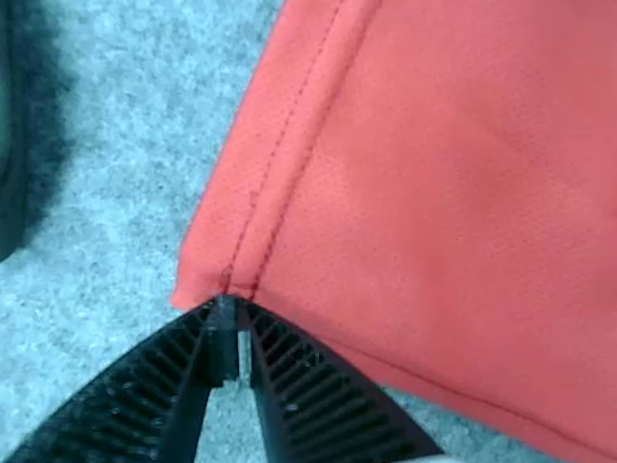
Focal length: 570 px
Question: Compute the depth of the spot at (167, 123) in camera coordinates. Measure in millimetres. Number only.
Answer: 120

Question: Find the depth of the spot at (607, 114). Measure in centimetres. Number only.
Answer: 13.1

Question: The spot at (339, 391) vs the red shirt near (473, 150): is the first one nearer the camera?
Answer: Yes.

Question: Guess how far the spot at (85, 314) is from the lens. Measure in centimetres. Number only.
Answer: 12.3

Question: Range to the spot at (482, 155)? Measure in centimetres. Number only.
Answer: 12.9

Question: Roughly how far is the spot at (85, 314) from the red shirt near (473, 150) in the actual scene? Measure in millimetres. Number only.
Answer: 93

